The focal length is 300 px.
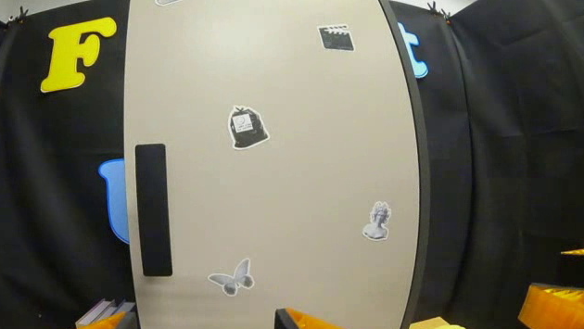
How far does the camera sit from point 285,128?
0.363m

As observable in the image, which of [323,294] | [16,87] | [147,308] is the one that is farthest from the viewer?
[16,87]

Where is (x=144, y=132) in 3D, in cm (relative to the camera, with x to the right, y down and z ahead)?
(-17.4, -4.6, 32.0)

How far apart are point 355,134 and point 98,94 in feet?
2.605

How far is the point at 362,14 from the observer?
40.8 cm

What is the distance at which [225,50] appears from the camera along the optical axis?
0.353 meters

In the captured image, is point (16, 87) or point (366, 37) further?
point (16, 87)

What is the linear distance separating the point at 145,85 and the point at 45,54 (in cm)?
82.1

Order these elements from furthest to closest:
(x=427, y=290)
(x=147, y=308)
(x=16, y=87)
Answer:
(x=427, y=290), (x=16, y=87), (x=147, y=308)

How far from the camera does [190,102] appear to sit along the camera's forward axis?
33.6 cm

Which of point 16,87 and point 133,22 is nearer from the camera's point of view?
point 133,22

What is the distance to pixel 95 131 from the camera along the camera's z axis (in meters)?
0.745

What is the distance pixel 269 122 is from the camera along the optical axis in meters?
0.358

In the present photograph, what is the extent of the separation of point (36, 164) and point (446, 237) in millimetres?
1527

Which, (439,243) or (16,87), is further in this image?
(439,243)

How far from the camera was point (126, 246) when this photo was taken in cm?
74.6

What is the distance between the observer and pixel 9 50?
0.649 m

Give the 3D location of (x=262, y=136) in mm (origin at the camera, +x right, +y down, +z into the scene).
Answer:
(-34, -38, 355)

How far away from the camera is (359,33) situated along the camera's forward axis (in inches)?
15.84

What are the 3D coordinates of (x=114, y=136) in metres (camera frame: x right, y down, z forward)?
(-0.519, -0.100, 0.759)

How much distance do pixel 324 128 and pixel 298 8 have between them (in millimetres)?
206

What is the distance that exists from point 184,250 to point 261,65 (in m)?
0.281

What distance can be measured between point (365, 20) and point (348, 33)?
0.051 meters
